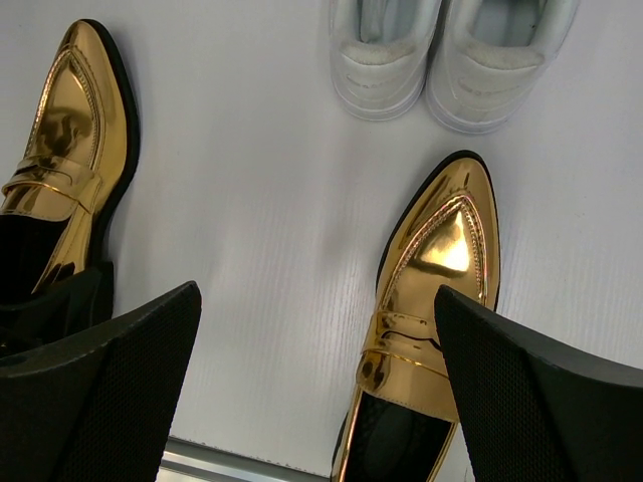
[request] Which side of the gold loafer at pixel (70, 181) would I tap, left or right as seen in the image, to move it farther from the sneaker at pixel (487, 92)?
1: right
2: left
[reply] 1
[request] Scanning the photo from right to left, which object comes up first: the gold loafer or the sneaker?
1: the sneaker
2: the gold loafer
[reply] 1
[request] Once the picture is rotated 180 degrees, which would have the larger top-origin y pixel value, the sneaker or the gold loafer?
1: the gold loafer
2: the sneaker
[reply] 2
